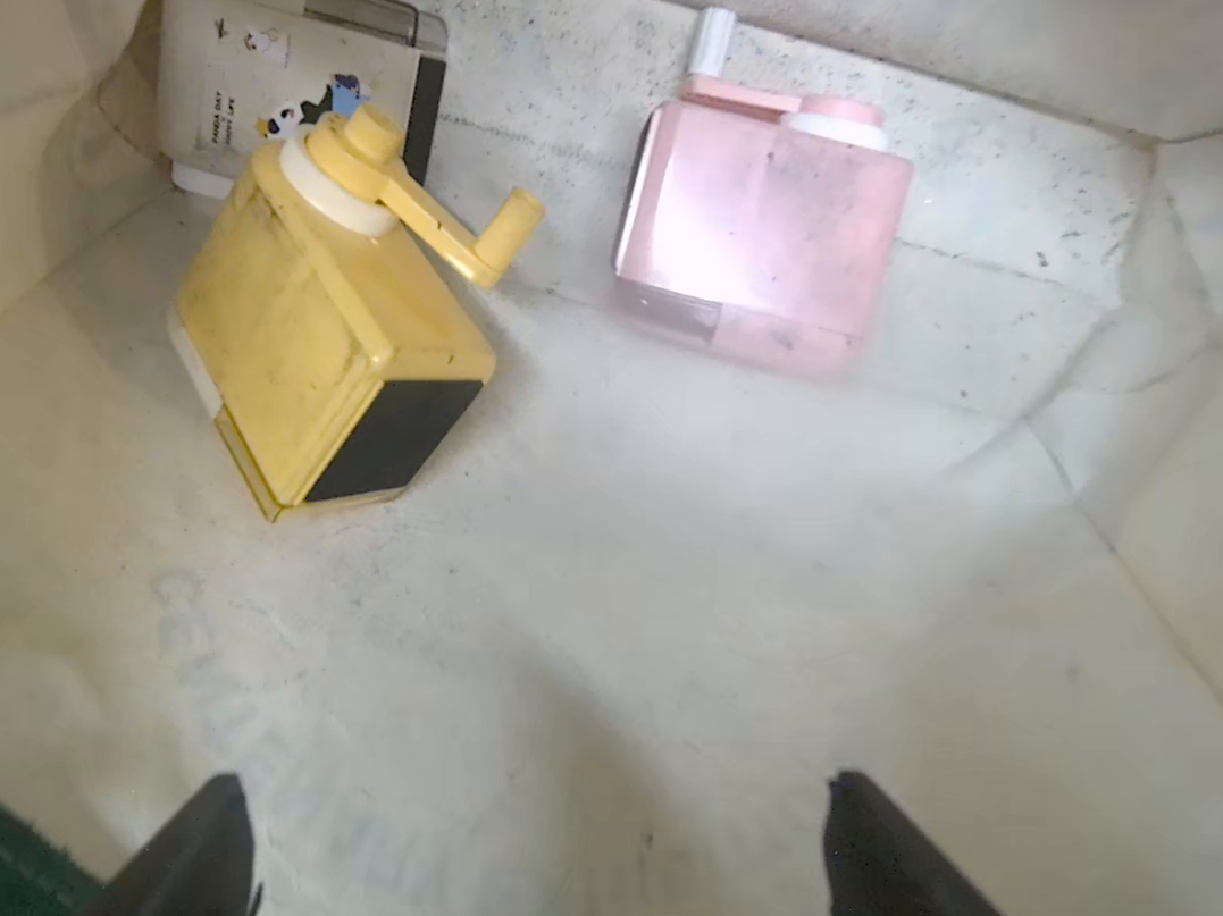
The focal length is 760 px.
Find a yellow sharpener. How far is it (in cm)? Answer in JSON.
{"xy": [325, 343], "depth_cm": 18.3}
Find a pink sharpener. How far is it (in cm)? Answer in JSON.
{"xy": [756, 237], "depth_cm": 22.4}
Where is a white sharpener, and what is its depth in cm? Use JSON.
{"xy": [274, 73], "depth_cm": 22.8}
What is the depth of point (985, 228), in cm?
26.7
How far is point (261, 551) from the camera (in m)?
0.206
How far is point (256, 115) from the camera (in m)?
0.233
